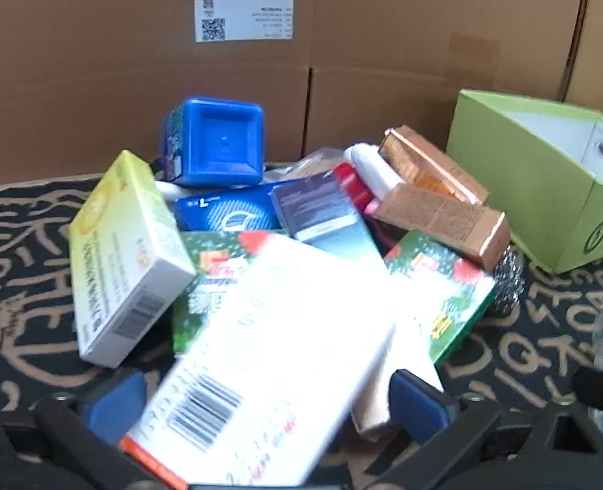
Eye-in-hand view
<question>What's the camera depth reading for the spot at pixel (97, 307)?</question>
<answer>6.8 inches</answer>
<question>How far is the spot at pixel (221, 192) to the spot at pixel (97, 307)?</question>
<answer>4.5 inches</answer>
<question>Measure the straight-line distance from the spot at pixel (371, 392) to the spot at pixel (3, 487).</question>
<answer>5.4 inches</answer>
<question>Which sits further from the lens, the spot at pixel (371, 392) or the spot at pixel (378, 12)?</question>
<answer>the spot at pixel (378, 12)</answer>
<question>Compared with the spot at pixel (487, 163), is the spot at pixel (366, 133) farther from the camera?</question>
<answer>yes</answer>
